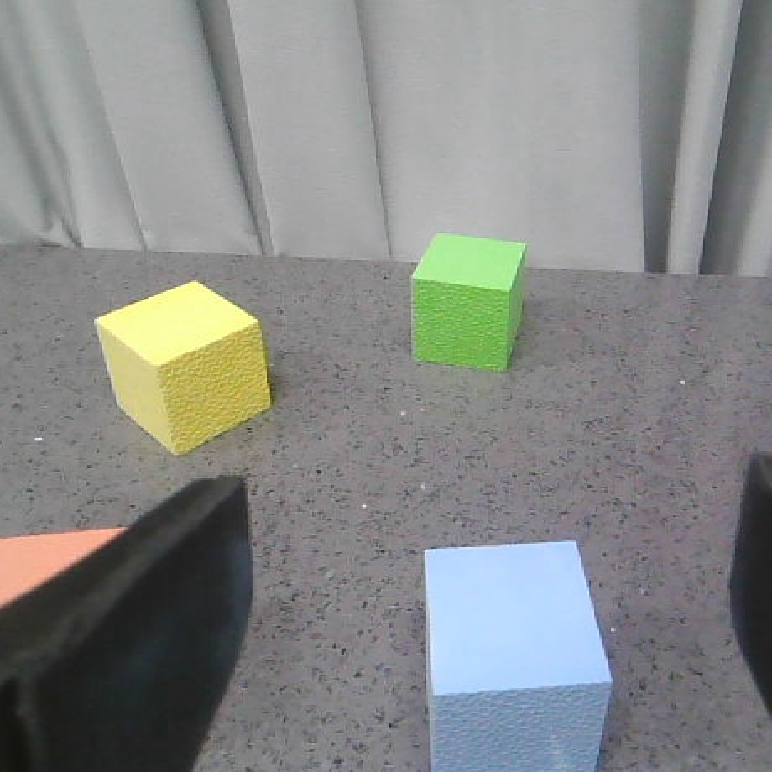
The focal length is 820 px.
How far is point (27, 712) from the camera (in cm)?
6.3
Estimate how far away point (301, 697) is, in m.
0.329
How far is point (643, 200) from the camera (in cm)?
61.7
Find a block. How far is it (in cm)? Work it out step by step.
Position in the image: (517, 670)
Edges: (429, 662), (605, 657)
Apparent size = √((605 - 429)² + (662 - 657)²) = 176 px
Actual size ≈ 5.9 cm
Distance from the camera = focal length × actual size / apparent size = 820 × 5.9 / 176 = 27.5 cm
